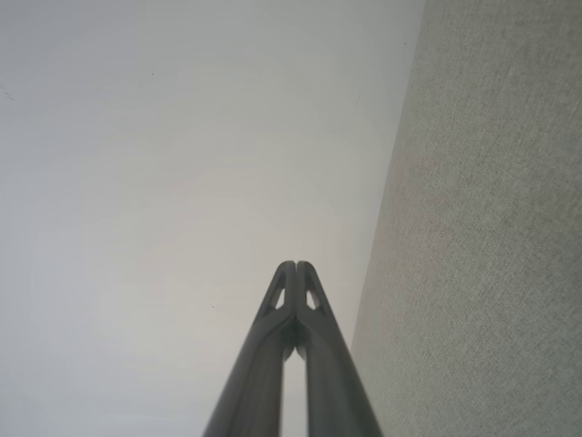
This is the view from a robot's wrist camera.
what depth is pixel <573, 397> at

133 millimeters.

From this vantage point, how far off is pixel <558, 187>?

141 millimeters.

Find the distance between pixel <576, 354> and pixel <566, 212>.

67 millimeters.

